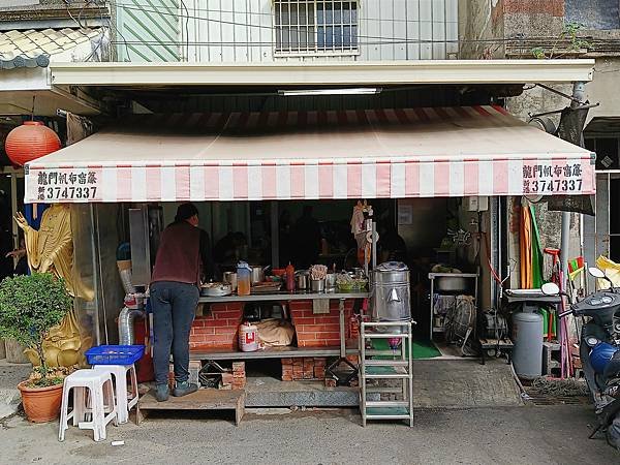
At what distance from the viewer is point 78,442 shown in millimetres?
5695

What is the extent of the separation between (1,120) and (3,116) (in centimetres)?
39

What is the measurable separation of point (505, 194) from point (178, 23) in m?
5.92

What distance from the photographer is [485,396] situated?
6703 millimetres

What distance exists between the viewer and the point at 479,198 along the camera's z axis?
25.6 ft

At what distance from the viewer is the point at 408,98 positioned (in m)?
8.52

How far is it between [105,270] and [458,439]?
4.37 m

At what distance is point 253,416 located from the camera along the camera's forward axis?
20.7 feet

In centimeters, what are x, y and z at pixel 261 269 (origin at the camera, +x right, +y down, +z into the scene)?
(-60, 46, 754)

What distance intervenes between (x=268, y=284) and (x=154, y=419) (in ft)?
6.54

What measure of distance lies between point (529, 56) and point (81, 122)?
544 cm

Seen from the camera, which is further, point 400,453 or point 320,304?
point 320,304

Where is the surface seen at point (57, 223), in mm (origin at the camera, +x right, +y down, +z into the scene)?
(-2715, -94, 6457)

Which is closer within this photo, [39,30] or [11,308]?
[11,308]

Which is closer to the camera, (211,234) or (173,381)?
(173,381)

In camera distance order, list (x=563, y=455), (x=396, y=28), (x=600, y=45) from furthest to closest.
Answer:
1. (x=396, y=28)
2. (x=600, y=45)
3. (x=563, y=455)

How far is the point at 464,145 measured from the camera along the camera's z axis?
5.86 meters

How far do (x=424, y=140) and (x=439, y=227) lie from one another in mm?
4349

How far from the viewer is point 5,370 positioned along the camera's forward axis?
795cm

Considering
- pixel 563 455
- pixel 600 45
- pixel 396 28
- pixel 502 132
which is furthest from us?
pixel 396 28

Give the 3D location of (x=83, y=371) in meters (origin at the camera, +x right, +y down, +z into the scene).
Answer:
(-2.28, 1.40, 6.04)

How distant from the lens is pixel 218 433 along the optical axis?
19.4 feet

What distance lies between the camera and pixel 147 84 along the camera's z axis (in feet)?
19.8
